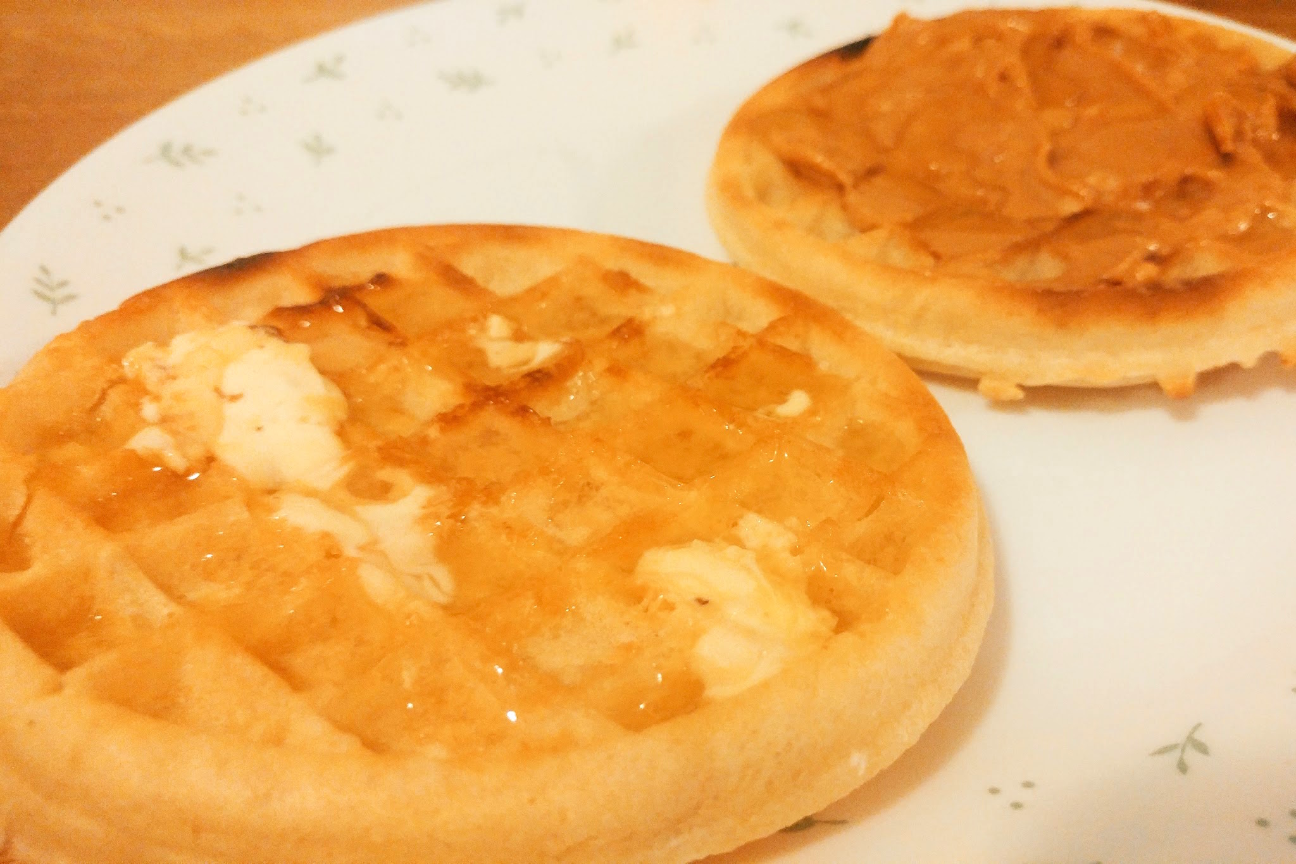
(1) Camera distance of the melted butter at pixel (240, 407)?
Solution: 15.9 cm
